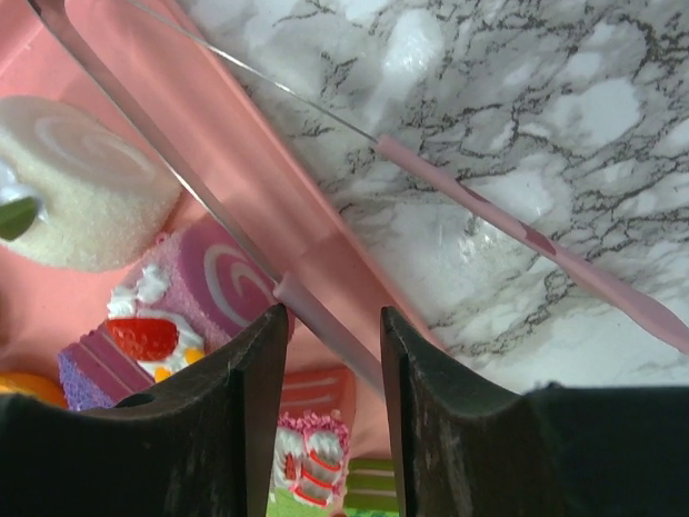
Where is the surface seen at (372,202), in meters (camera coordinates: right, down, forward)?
(0.011, -0.021, 0.168)

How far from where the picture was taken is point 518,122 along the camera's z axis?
154 millimetres

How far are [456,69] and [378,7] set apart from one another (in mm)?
34

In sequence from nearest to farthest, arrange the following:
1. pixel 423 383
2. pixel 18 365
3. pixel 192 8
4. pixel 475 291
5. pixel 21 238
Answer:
pixel 423 383, pixel 21 238, pixel 192 8, pixel 475 291, pixel 18 365

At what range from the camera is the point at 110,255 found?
146 millimetres

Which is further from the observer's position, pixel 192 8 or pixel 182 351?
pixel 192 8

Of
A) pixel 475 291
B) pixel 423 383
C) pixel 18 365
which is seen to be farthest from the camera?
pixel 18 365

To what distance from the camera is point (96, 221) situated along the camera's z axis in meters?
0.134

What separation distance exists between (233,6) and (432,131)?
0.269 feet

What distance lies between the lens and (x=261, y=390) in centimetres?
10.5

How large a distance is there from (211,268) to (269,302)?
0.084 feet

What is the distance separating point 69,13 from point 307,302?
134 millimetres

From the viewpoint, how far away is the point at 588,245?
0.165 m

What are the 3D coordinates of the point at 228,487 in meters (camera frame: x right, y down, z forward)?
(-0.021, 0.041, 0.078)

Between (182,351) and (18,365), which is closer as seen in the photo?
(182,351)

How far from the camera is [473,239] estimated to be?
169 mm

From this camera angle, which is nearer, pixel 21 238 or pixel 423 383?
pixel 423 383

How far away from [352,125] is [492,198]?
0.194ft

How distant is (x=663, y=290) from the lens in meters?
0.168

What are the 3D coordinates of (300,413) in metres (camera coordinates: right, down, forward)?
(-0.016, 0.058, 0.163)

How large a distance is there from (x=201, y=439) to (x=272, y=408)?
0.186 ft

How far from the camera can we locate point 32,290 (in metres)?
0.192

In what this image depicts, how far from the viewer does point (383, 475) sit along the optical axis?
0.192 metres
